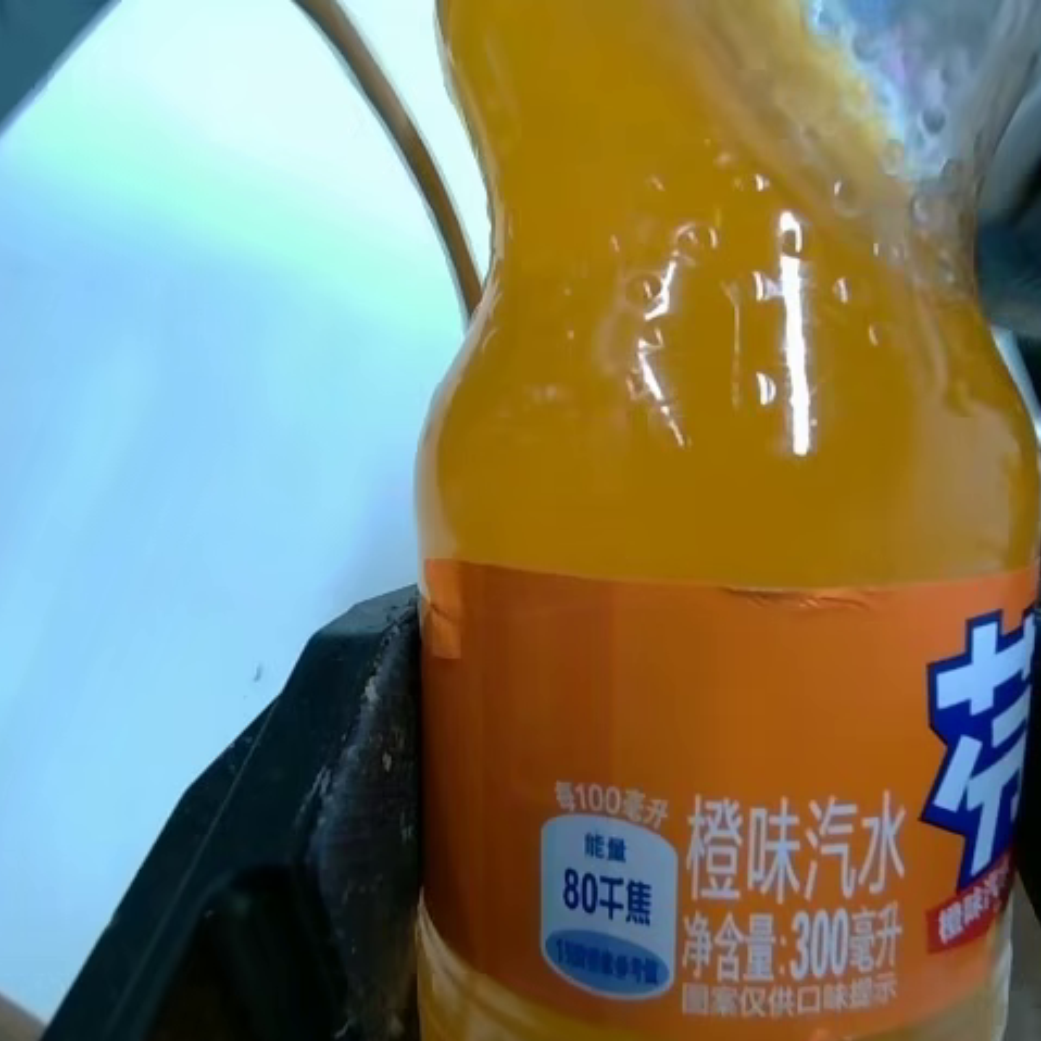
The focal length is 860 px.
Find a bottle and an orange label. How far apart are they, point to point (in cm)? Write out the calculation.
Bottle: pixel (729, 461), depth ≈ 6.4 cm
Orange label: pixel (724, 809), depth ≈ 6.3 cm
Gap in the image plane ≈ 2.5 cm
Depth gap = 6.4 − 6.3 = 0.1 cm
Total distance = √(gap in the image plane² + depth gap²) = √(2.5² + 0.1²) = 2.5 cm
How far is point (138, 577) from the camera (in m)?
0.214
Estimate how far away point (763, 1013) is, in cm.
6.3
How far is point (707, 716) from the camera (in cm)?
6.3
